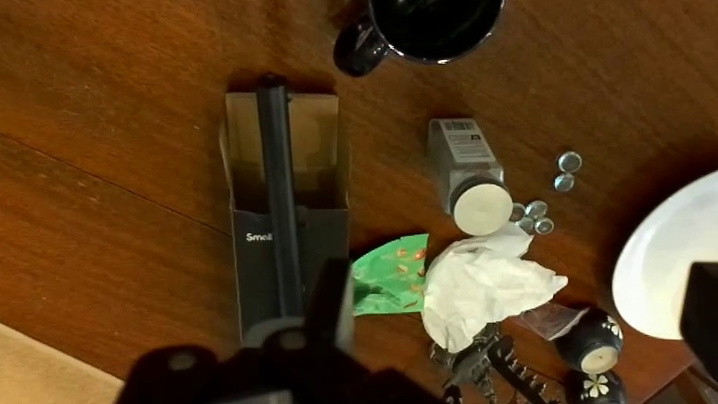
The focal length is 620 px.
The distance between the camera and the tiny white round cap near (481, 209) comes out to 0.426 m.
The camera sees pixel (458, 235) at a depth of 0.572 m.
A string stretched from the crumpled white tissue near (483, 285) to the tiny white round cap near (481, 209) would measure 0.170 m.
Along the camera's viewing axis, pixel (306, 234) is 0.472 m out.
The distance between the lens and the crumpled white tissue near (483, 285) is 0.575 m.
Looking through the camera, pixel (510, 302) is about 0.576 m away.
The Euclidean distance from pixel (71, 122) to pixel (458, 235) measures 0.333 m.
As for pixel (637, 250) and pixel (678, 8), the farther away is pixel (637, 250).
